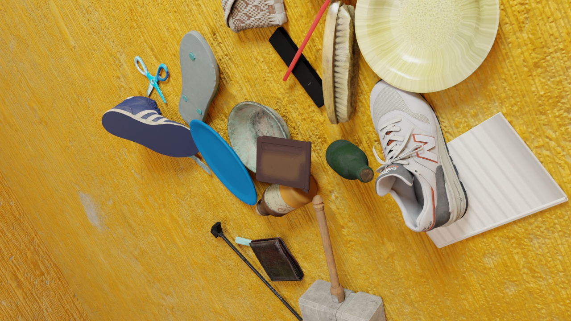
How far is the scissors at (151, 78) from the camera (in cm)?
97.7
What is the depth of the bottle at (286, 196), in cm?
83.1
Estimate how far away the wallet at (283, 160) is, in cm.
74.8
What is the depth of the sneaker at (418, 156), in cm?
57.9
